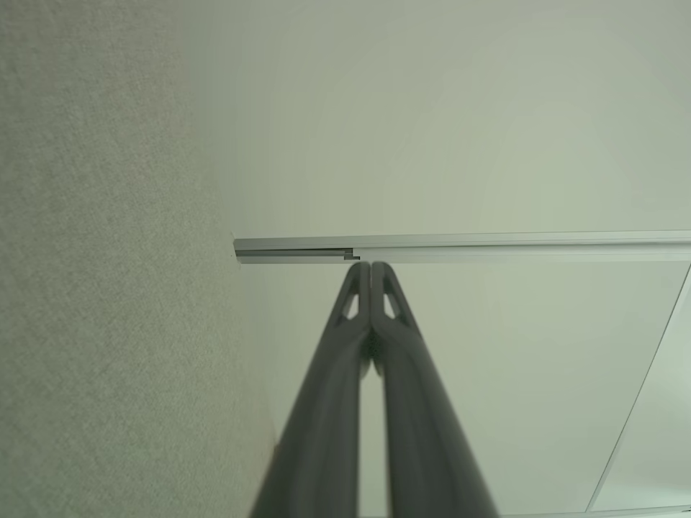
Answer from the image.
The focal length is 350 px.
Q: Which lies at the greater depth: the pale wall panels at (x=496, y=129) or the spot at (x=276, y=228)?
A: The spot at (x=276, y=228).
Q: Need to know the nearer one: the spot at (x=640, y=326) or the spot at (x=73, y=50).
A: The spot at (x=73, y=50).
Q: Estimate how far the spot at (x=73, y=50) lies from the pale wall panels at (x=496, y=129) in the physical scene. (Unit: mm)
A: 604 mm.
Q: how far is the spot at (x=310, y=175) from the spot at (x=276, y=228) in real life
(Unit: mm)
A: 133 mm.
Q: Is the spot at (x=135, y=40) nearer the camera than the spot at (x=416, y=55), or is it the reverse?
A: The spot at (x=135, y=40).
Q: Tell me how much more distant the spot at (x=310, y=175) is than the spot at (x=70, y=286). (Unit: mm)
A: 485 mm.
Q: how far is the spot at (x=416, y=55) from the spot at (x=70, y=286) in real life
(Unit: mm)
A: 583 mm.
